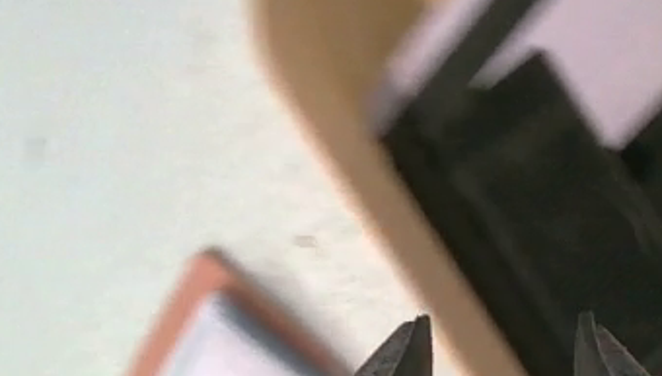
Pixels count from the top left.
> Would you say point x=625, y=363 is behind point x=57, y=236, depth-wise, from the camera's view? Return JSON.
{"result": false}
> which is deeper point x=90, y=100 or point x=542, y=137
Return JSON.
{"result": "point x=90, y=100"}
> Quick one: depth of point x=635, y=260, in m? Return JSON.
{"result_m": 0.20}
> In this picture, how far from the camera is point x=34, y=316, in m? Return JSON.
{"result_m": 0.35}
> Estimate the distance between the camera and point x=365, y=2. I need it in m. Return JSON.
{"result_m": 0.24}
> In the actual world, point x=34, y=316 is how far from point x=57, y=236, in m? Return JSON.
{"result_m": 0.04}
